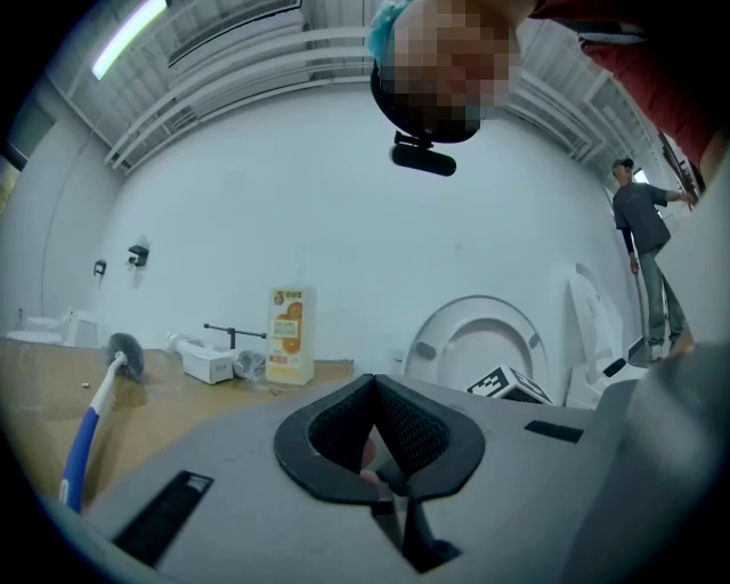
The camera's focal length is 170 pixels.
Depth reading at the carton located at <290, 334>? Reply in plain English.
I'd estimate 33.0 centimeters.

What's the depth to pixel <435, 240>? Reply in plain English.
About 59.9 centimeters from the camera.

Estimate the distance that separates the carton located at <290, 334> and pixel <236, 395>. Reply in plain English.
approx 15.2 centimeters

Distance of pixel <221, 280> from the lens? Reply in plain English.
Roughly 55.5 centimeters from the viewpoint.

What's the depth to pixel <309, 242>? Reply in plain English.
58.9 centimeters from the camera.

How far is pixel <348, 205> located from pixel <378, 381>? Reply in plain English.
My estimate is 66.0 centimeters.

